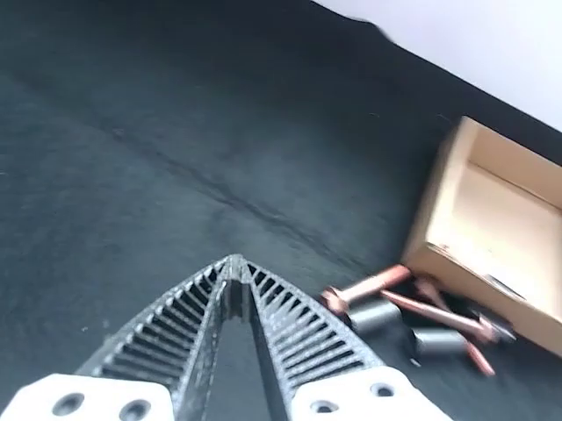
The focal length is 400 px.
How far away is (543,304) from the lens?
0.300 m

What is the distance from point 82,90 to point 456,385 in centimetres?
33.6

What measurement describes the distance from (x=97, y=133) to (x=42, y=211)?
0.071 metres

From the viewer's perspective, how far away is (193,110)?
324 millimetres

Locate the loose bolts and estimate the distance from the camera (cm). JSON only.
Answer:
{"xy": [369, 288], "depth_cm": 26.1}

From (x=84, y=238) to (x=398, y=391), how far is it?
22.1 cm

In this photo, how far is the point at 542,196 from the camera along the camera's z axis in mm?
363

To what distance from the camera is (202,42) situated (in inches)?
14.52

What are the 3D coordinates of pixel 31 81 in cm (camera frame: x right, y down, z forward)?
(-18.1, -9.3, 30.0)

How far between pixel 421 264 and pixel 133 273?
18.5cm

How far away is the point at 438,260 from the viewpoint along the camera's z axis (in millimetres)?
259

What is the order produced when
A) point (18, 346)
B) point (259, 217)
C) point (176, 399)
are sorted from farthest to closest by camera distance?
point (259, 217), point (18, 346), point (176, 399)

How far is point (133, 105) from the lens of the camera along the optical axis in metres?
0.311

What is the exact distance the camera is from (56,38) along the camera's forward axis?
32.9 cm

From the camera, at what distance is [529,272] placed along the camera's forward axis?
314 mm

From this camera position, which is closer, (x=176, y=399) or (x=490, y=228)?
(x=176, y=399)

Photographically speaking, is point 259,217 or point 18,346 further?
point 259,217

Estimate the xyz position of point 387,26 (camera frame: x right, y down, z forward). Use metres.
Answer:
(0.133, -0.206, 0.465)
